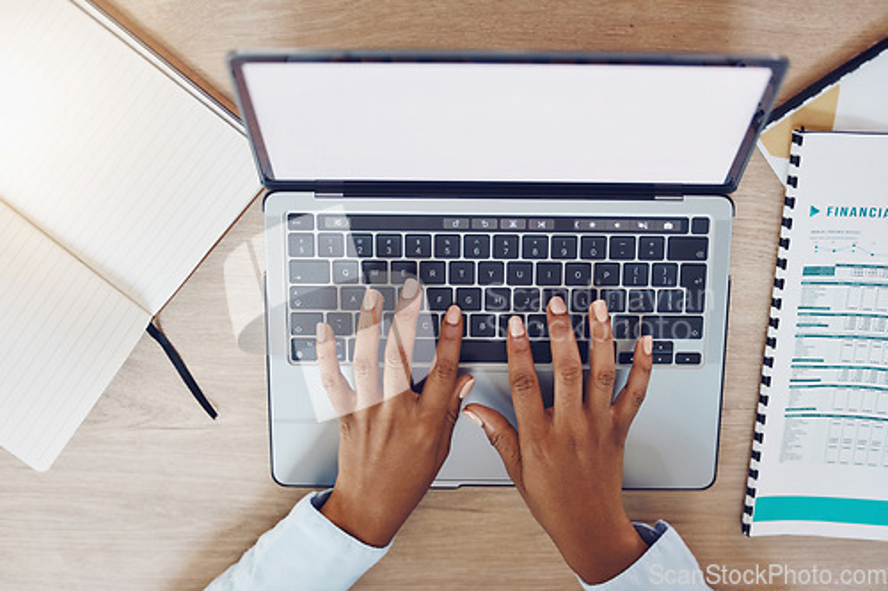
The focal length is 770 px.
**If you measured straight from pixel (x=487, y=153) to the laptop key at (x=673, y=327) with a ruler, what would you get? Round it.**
About 17 centimeters.

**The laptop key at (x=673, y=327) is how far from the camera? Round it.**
That's 50 centimeters.

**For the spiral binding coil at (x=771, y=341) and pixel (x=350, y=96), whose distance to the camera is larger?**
the spiral binding coil at (x=771, y=341)

